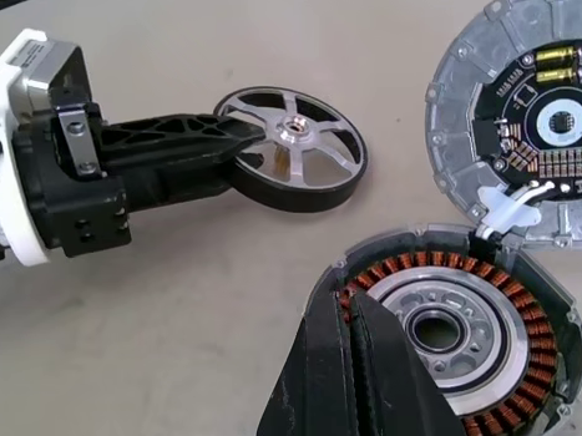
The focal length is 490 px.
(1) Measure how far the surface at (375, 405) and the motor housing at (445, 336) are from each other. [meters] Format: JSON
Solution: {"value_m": 0.11}
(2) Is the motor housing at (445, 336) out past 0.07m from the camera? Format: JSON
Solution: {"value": true}
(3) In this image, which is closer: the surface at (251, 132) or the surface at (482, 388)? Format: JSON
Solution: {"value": "surface at (482, 388)"}
